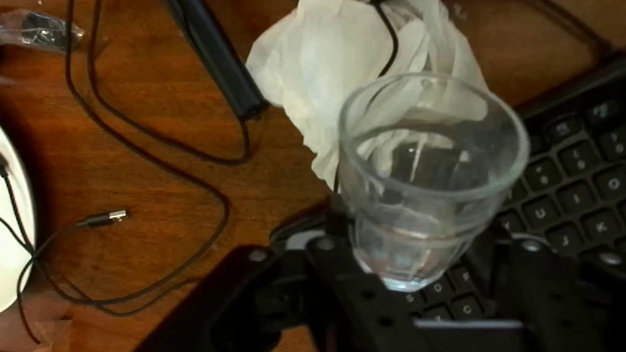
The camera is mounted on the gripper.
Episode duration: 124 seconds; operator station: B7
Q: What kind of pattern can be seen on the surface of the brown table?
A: The table's surface shows a wood grain pattern.
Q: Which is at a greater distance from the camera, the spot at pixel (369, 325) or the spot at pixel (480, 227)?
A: spot at pixel (480, 227)
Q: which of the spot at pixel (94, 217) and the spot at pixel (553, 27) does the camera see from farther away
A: spot at pixel (94, 217)
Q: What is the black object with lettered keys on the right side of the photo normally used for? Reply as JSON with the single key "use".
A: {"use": "typing text and commands into a computer"}
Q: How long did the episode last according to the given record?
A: The episode lasted 124 seconds.
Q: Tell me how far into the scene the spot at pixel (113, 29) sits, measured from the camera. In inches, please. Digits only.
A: 13.7
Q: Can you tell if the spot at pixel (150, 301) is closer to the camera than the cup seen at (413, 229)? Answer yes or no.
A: No
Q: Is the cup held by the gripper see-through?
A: Yes, it is see-through.
